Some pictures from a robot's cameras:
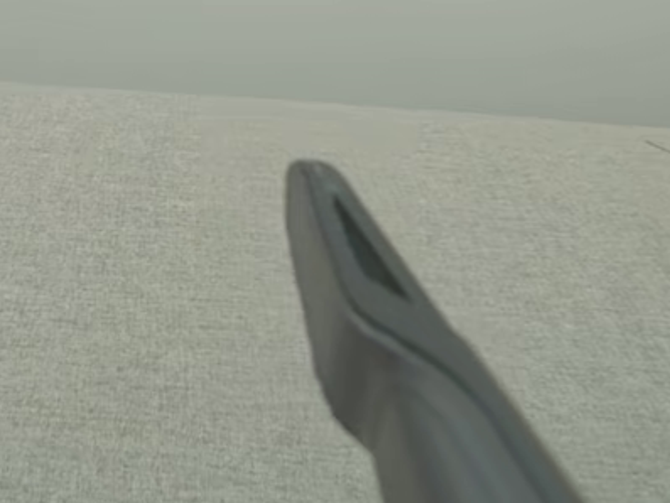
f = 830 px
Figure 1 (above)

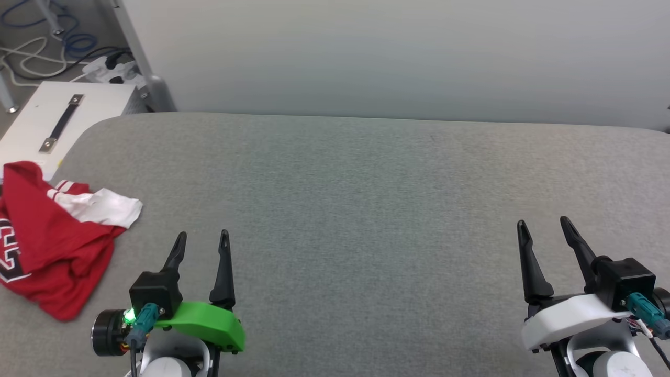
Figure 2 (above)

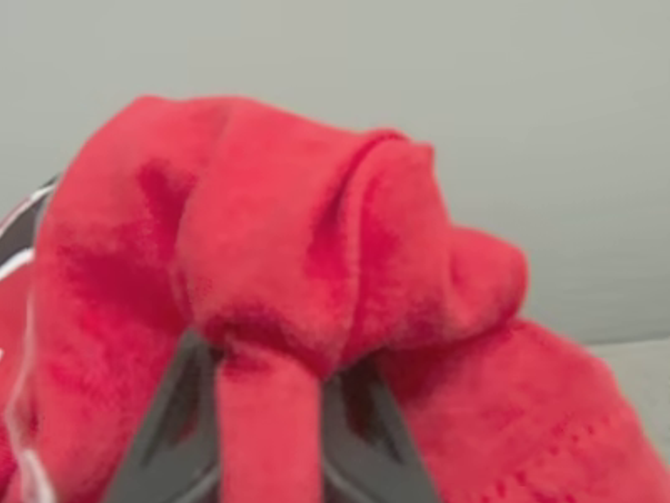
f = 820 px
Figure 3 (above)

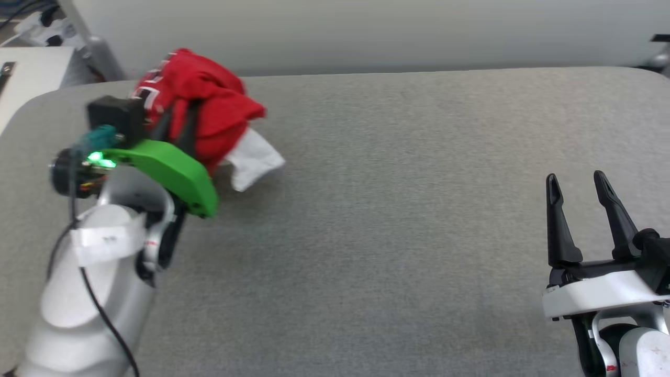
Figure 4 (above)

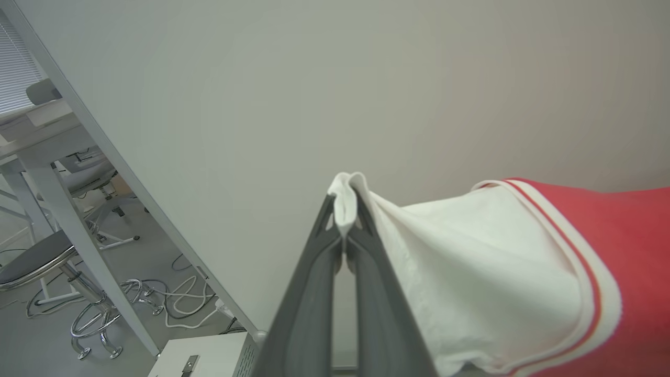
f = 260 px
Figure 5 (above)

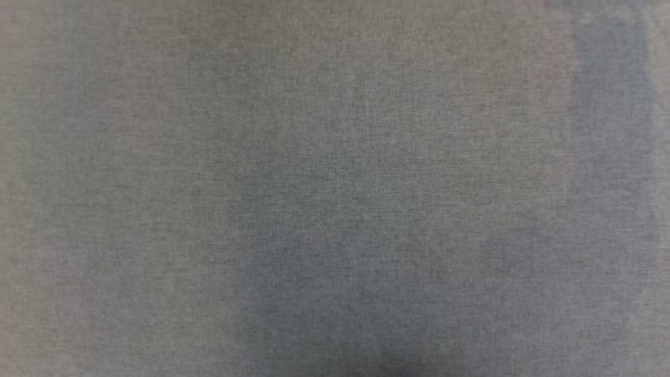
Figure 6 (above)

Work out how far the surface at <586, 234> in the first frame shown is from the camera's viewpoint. About 40 cm.
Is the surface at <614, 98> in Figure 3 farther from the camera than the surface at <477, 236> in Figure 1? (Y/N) Y.
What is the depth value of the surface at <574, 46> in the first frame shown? About 72 cm.
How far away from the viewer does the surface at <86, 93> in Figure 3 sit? About 52 cm.
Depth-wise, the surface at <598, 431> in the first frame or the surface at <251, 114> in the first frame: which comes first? The surface at <598, 431> in the first frame.
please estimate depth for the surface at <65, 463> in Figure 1 About 25 cm.
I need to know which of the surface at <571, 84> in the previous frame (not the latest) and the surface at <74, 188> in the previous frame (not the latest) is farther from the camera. The surface at <74, 188> in the previous frame (not the latest).
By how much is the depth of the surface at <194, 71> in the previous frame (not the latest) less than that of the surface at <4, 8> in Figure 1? 39 cm.
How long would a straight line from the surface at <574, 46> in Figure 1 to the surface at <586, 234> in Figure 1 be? About 37 cm.
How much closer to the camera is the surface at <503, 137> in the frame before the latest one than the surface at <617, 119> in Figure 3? 34 cm.
